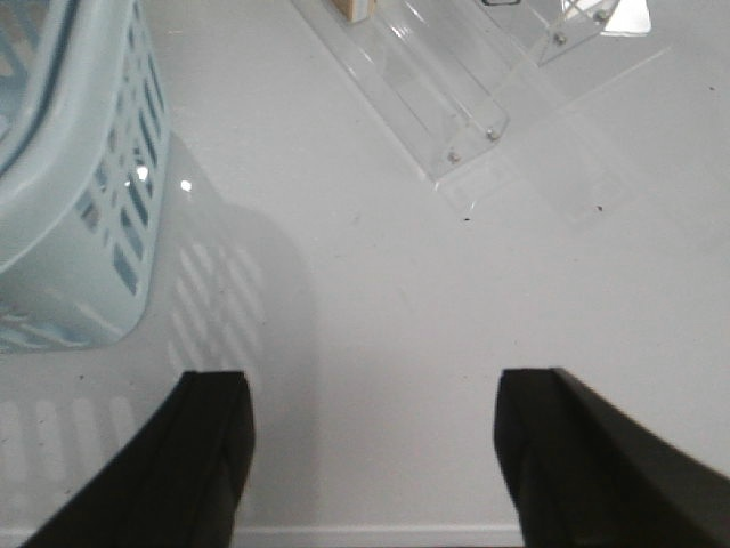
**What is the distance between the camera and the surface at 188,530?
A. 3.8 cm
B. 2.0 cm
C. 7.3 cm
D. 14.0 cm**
C

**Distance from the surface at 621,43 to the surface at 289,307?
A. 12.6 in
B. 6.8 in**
A

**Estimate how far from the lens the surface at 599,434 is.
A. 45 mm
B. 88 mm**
B

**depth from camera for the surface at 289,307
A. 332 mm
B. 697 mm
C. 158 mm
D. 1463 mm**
A

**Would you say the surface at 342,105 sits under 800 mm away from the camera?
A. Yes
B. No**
A

